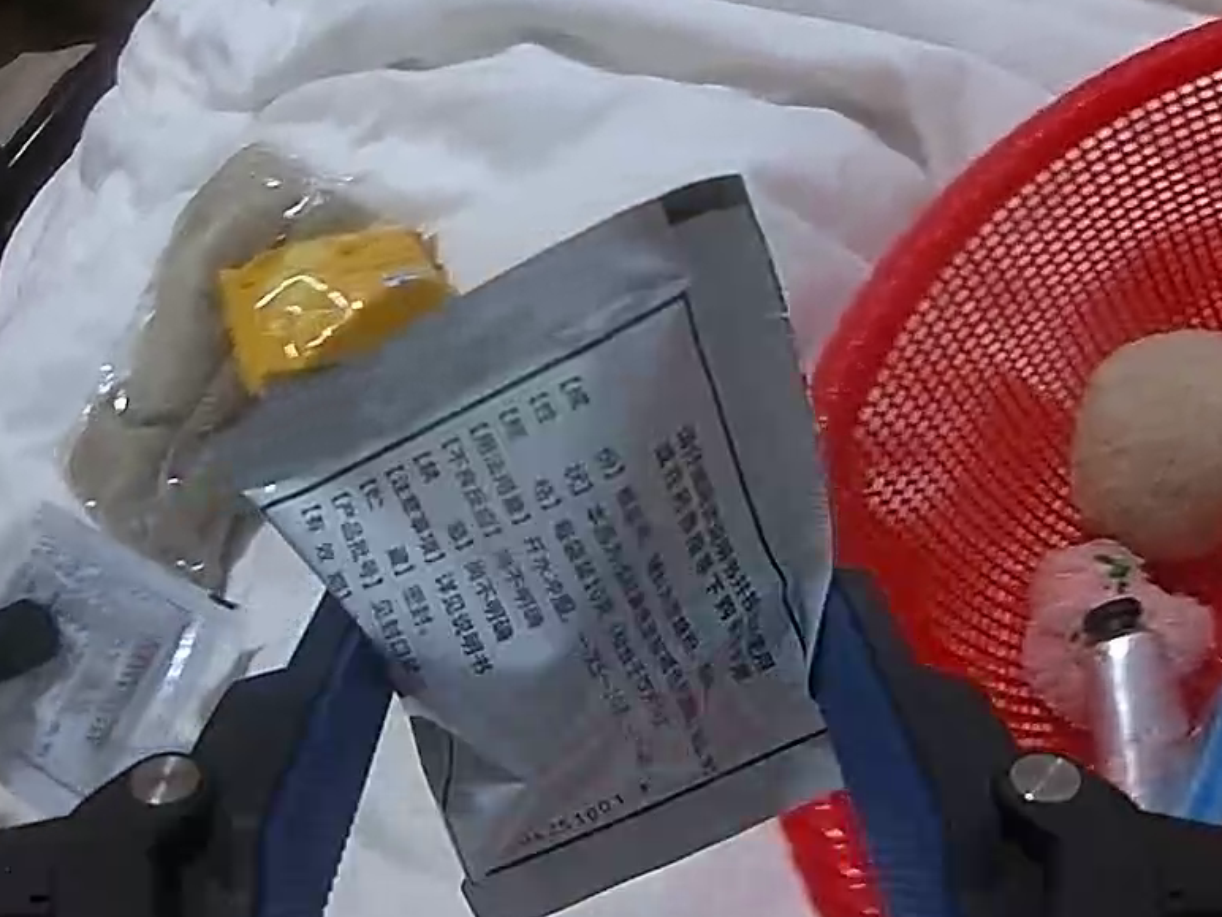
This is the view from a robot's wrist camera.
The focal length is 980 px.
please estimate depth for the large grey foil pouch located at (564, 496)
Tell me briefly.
Close to 0.105 meters.

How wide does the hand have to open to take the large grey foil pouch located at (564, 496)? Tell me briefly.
I'd put it at 0.055 meters.

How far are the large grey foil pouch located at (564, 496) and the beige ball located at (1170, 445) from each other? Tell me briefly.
I get 0.212 meters.

